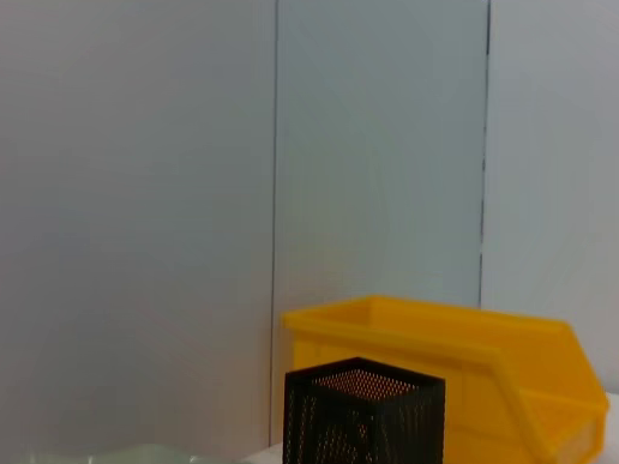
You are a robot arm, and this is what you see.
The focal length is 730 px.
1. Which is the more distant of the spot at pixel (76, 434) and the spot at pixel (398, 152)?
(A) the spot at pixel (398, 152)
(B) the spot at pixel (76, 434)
(A) the spot at pixel (398, 152)
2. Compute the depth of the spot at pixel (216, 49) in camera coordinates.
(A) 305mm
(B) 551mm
(B) 551mm
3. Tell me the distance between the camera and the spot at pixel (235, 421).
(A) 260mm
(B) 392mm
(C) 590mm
(C) 590mm
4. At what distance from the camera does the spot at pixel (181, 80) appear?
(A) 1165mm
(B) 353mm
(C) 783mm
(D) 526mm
(D) 526mm
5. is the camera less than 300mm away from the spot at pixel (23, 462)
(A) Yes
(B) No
(B) No
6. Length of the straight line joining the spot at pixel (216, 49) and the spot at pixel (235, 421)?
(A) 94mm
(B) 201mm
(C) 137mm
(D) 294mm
(D) 294mm
